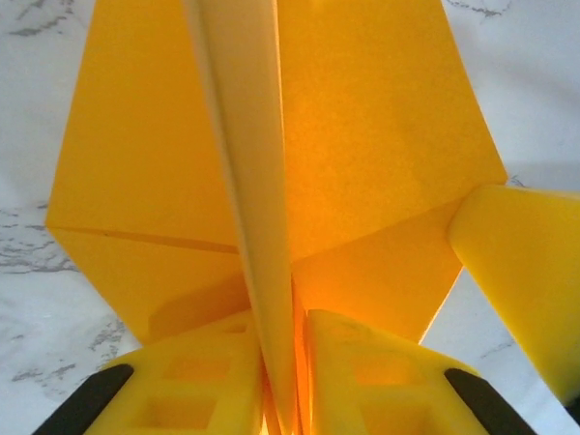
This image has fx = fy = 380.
(1) Where along the depth axis is pixel (117, 320), counting from the camera? Roughly is fine.
Solution: 9 centimeters
(2) Pixel (362, 275) — depth? Roughly is fine.
Solution: 9 centimeters
(3) please estimate depth for pixel (507, 65)
Roughly is fine.
Solution: 11 centimeters
(4) If I'm looking through this camera, how far away is pixel (348, 101)? Roughly is fine.
Solution: 8 centimeters
(5) Could you work out the distance between pixel (69, 384) and pixel (394, 133)? Roughly is fine.
Solution: 10 centimeters
